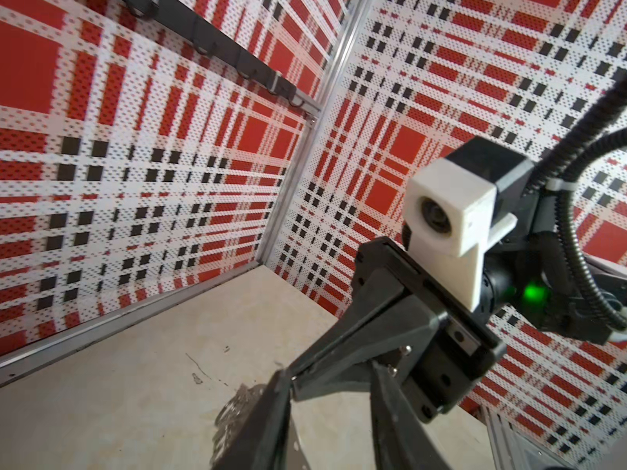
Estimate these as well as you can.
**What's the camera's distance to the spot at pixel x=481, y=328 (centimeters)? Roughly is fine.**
14 centimeters

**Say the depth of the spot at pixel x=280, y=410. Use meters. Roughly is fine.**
0.08 meters

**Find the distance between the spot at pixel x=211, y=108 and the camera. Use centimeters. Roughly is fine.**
47 centimeters

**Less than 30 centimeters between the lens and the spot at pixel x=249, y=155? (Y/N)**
N

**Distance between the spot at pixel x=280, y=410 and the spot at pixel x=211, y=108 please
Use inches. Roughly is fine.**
19 inches

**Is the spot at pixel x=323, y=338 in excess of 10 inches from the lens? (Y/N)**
N

